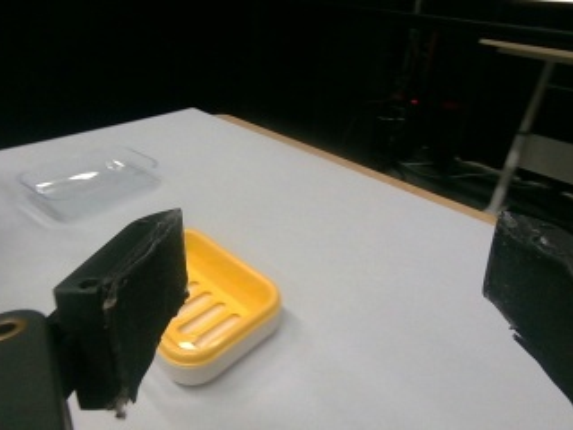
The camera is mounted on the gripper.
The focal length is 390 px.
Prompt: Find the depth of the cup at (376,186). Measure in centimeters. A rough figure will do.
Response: This photo doesn't show any cup.

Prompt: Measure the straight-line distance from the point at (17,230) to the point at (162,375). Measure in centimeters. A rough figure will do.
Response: My estimate is 25 centimetres.

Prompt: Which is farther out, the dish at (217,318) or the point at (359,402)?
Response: The dish at (217,318).

